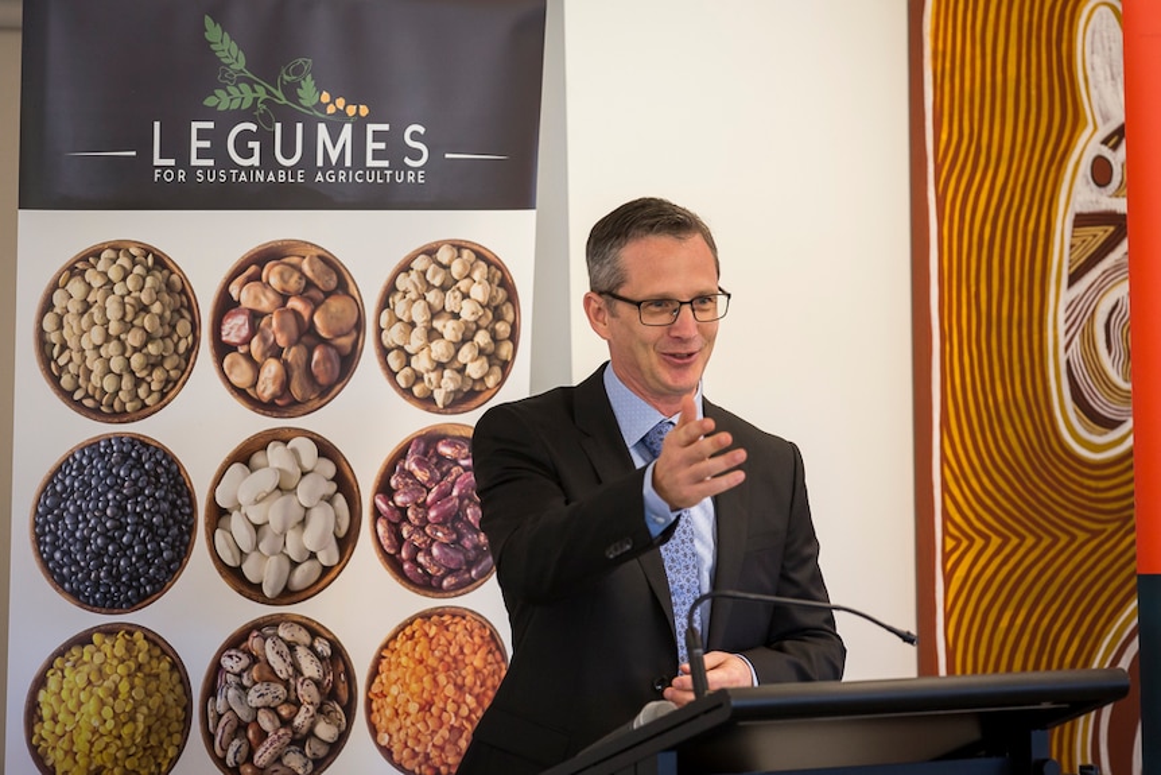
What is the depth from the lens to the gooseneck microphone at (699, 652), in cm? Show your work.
Opposite edges: (692, 691), (918, 637)
Physical size across the view ≈ 28.1 cm
Size in pixels = √((918 - 692)² + (691 - 637)²) = 232 px
Focal length ≈ 3830 px
Distance from the camera = focal length · physical size / size in pixels = 3830 · 28.1 / 232 = 463.9 cm
